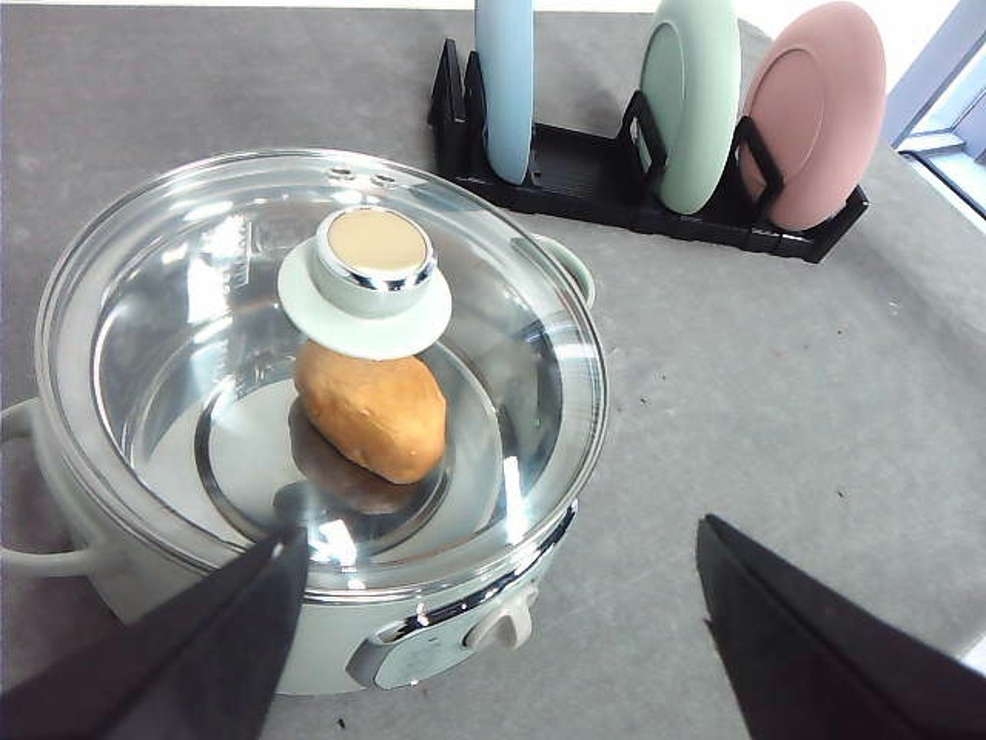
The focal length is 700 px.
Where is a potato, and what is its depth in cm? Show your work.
Location: (378, 409)
Opposite edges: (302, 405), (443, 426)
Size in pixels = √((443 − 302)² + (426 − 405)²) = 143 px
Actual size ≈ 7.5 cm
Depth = focal length × actual size / size in pixels = 700 × 7.5 / 143 = 36.7 cm
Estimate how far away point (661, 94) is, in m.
0.625
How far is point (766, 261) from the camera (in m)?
0.709
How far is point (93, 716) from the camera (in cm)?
7.0
